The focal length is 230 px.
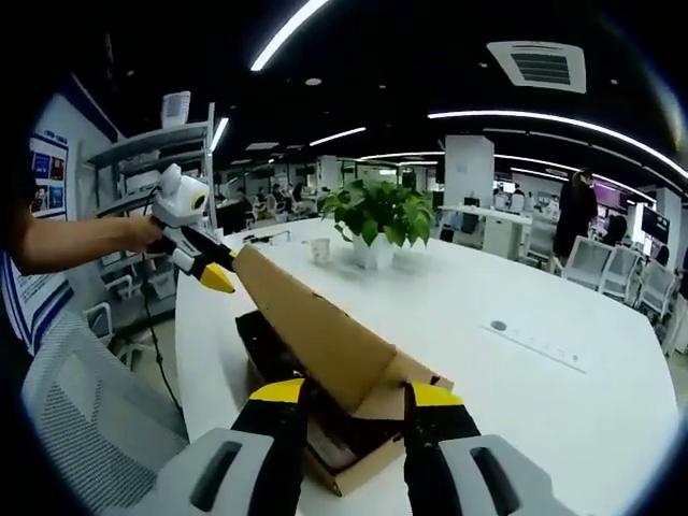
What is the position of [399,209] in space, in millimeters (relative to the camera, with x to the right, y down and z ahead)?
(132, -198, 642)

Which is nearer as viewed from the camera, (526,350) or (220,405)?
(220,405)

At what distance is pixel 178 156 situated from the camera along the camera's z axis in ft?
6.905

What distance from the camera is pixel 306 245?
3.486 ft

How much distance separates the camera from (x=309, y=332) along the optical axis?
5.25 inches

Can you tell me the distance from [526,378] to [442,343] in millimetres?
183

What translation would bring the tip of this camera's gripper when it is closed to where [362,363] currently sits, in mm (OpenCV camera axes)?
(-7, -12, -20)

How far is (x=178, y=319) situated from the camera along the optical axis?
0.456m

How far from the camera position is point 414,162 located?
5.338m

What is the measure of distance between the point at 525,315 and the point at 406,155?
592.9 centimetres

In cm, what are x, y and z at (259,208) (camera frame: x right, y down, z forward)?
(-242.7, -174.9, 528.8)

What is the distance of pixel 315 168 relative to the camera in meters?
5.919

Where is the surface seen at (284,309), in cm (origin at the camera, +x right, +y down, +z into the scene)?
(-5.1, 2.4, 15.8)

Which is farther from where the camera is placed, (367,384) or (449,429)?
(367,384)

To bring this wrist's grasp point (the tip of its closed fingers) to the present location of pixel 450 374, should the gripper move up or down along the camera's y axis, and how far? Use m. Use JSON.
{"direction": "down", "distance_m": 0.105}

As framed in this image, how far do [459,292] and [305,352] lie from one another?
56.7 cm

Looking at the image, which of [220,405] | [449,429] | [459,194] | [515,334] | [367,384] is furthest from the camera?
[459,194]

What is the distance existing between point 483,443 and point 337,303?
50.9 cm

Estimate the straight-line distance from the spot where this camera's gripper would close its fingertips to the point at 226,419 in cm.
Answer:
26.5

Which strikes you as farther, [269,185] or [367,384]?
[269,185]

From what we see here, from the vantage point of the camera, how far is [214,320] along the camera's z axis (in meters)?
0.465

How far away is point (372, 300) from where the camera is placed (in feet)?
1.848

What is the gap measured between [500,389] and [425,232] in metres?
0.500

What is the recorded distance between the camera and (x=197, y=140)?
167.8 cm

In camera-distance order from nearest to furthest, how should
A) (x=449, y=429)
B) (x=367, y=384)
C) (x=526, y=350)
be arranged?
(x=449, y=429) < (x=367, y=384) < (x=526, y=350)

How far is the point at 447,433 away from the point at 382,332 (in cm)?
38.7

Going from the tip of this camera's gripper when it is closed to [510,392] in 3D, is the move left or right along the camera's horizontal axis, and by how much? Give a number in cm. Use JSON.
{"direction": "right", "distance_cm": 23.6}
